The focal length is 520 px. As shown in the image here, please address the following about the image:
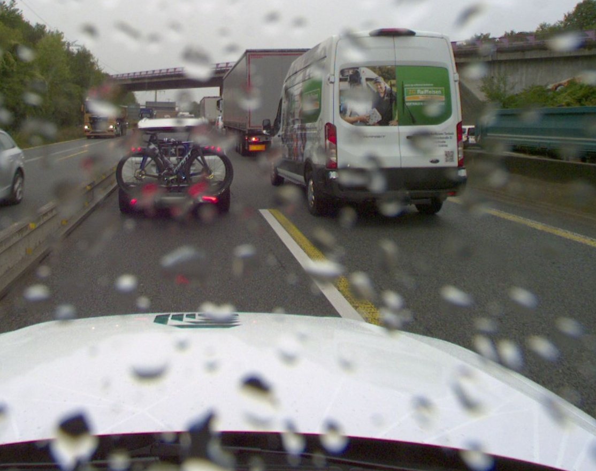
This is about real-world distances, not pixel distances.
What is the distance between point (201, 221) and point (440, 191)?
329 centimetres

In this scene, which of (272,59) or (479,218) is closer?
(479,218)

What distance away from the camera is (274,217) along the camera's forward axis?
8.23 metres

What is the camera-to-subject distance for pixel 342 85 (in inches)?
284

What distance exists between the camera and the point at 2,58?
33.6m

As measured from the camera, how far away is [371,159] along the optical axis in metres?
7.40

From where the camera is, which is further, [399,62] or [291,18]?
[291,18]

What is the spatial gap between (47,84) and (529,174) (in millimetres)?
37043

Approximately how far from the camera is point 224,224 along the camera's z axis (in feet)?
24.0

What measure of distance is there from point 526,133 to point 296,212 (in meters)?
10.1

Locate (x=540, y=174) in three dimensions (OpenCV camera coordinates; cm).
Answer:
(409, -115, 1014)

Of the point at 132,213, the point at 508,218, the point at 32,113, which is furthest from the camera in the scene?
the point at 32,113

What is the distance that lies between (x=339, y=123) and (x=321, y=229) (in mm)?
1463

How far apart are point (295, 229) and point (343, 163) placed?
1124 millimetres

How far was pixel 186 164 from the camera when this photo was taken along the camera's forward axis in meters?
7.15

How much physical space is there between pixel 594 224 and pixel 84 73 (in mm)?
64101

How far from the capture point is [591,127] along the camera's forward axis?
13.6 metres

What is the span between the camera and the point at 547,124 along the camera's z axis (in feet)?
49.5

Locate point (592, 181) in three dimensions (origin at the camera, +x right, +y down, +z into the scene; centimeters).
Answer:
(434, -91, 902)

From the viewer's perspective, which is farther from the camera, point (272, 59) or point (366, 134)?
point (272, 59)

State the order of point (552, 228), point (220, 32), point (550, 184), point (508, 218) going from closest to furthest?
point (552, 228) < point (508, 218) < point (550, 184) < point (220, 32)

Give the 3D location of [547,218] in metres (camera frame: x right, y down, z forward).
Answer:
(3.50, -0.34, 8.64)

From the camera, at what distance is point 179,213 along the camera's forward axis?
7120 millimetres
